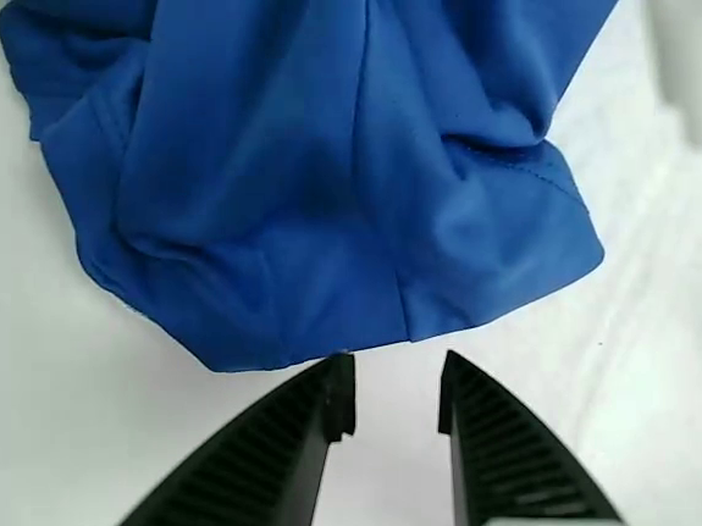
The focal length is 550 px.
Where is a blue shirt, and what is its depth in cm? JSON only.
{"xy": [322, 170], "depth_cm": 13.7}
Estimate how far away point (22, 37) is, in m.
0.163
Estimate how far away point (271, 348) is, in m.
0.188
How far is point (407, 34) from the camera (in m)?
0.132
